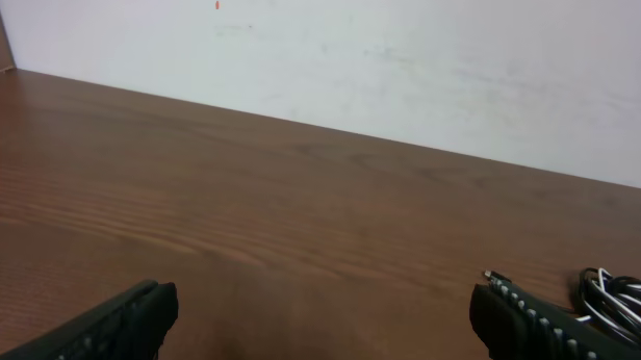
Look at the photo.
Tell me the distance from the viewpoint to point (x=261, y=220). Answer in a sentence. Looking through the camera, point (x=261, y=220) is about 36.9 cm away.
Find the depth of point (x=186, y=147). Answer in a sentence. Along the camera's viewing axis, point (x=186, y=147) is 46.9 cm out.
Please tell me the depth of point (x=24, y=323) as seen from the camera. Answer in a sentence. The depth at point (x=24, y=323) is 23.5 cm.
